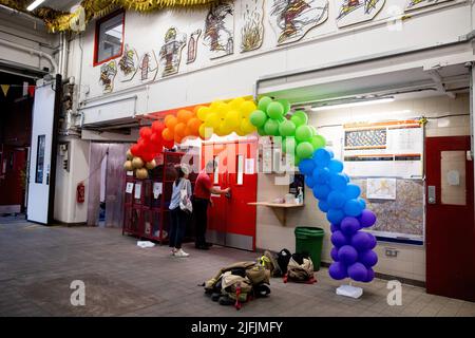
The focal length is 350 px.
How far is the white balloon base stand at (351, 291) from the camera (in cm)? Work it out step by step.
Edge pixels: (336, 288), (362, 293)
Actual span ~ 34.4 cm
Span in the image = sqrt((362 - 336)**2 + (293 - 288)**2) = 26 px
Depth = focal length * actual span / span in the image = 350 * 34.4 / 26 = 463.1 cm
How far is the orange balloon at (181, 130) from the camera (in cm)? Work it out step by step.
Edge pixels: (181, 122), (181, 136)
Actual span ~ 23.5 cm
Span in the image = 136 - 122 = 14 px
Depth = focal length * actual span / span in the image = 350 * 23.5 / 14 = 587.5 cm
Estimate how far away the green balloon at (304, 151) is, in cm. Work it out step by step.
Edge pixels: (295, 150), (313, 150)
Actual span ~ 24.2 cm
Span in the image = 313 - 295 = 18 px
Depth = focal length * actual span / span in the image = 350 * 24.2 / 18 = 470.6 cm
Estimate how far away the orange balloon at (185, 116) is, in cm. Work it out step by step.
Edge pixels: (177, 116), (193, 116)
Actual span ~ 26.9 cm
Span in the image = 193 - 177 = 16 px
Depth = focal length * actual span / span in the image = 350 * 26.9 / 16 = 588.4 cm
